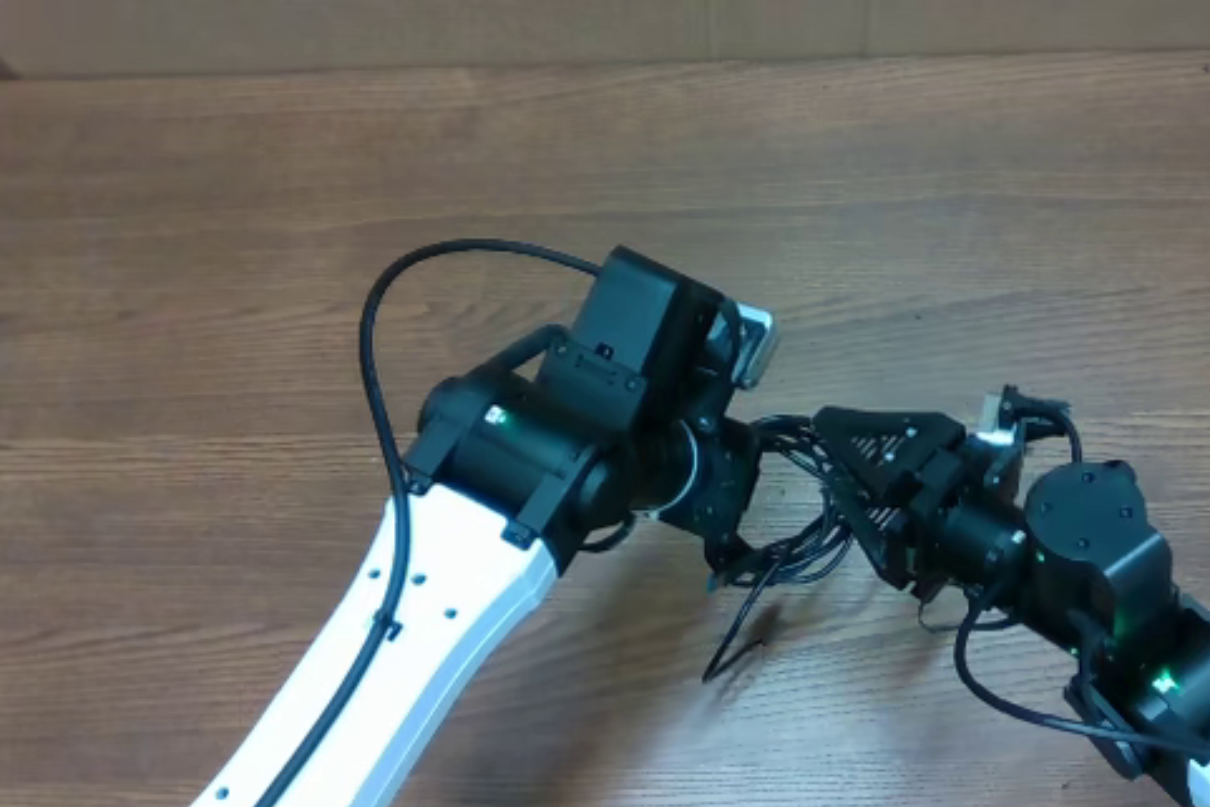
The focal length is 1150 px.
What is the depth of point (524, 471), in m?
0.455
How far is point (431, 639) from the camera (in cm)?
42.9
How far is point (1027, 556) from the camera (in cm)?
58.4
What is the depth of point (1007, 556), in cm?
62.8
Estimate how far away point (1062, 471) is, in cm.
56.9
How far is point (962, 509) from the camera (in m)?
0.648
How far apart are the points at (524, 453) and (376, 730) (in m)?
0.118
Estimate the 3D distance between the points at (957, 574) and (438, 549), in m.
0.316
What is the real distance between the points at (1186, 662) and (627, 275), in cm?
33.4
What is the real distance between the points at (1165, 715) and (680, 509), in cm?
27.0
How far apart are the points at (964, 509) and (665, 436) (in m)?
0.182
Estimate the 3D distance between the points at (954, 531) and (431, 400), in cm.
30.3
